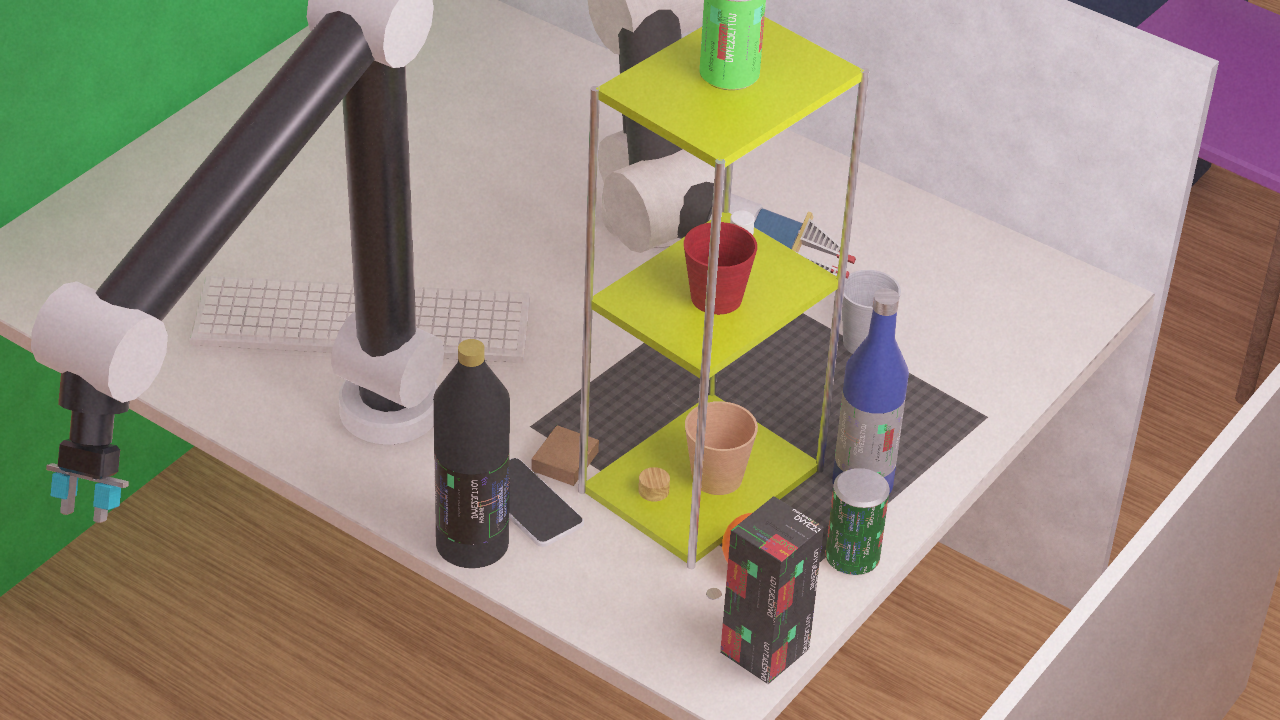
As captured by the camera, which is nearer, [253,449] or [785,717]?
[253,449]

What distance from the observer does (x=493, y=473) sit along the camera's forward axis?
3.062m

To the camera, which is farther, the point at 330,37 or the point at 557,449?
the point at 557,449

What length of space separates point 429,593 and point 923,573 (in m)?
0.759

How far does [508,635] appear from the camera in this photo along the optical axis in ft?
12.923

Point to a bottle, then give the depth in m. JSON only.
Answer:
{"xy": [471, 461], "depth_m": 3.037}

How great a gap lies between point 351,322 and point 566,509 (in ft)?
1.165

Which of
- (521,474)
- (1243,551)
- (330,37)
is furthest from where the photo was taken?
(1243,551)

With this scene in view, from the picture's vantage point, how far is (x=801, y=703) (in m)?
3.859

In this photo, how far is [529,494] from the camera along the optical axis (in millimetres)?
3240

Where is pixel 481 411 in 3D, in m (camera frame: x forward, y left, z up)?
(2.999, 0.180, -0.058)

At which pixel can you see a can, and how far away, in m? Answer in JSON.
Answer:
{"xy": [857, 521], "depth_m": 3.103}

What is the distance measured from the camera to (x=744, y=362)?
3.453 metres

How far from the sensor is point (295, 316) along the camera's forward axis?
11.360 feet

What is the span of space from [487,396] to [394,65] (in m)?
0.388

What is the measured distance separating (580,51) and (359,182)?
97.3 cm

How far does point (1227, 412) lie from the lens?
4377mm

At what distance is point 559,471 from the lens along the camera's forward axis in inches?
128.34

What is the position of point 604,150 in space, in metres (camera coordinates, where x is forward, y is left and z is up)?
(3.597, 0.048, 0.285)
